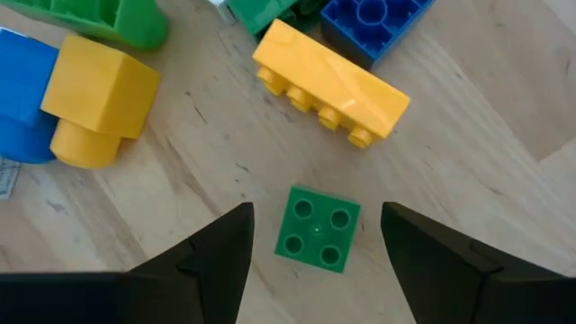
Operator: Depth reading at the small green brick @ [320, 215]?
Options: 12.6 cm | 20.2 cm
Robot: 12.6 cm
Operator: Is the gap between the fingertips and the yellow brick @ [358, 103] smaller than 2 cm?
Options: No | Yes
Robot: No
Operator: pointing at the small green brick @ [320, 215]: required horizontal and vertical move
Robot: right: 0.3 cm, then down: 1.0 cm
Operator: What's the along-axis gap between the gripper tips and the blue plastic brick @ [29, 57]?
Options: 12.0 cm | 7.3 cm | 4.4 cm
Robot: 4.4 cm
Operator: How big is the sideways gap from the hand to the blue plastic brick @ [29, 57], and which way?
Options: right: 13.0 cm | left: 13.0 cm
Robot: left: 13.0 cm
Operator: From the gripper's perspective, how far above or below its aim is the blue plastic brick @ [29, 57]?
Options: up: 5.5 cm | down: 5.5 cm
Robot: up: 5.5 cm
